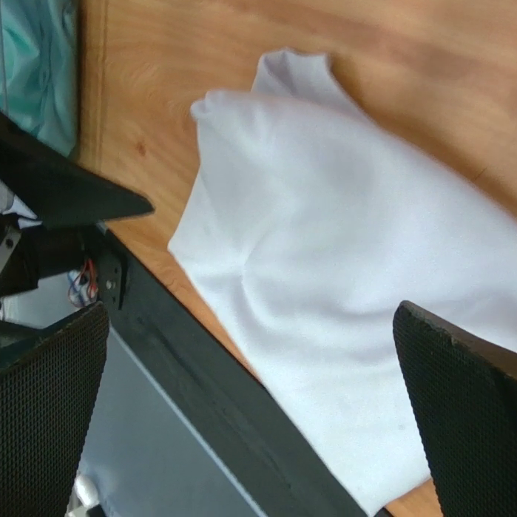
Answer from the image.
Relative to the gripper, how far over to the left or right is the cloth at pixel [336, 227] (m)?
I need to move sideways to line up with the cloth at pixel [336, 227], and the move is 0.043m right.
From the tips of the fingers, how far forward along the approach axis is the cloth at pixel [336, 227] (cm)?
Along the gripper's pointing direction, the cloth at pixel [336, 227] lies ahead of the fingertips by 9.0cm.
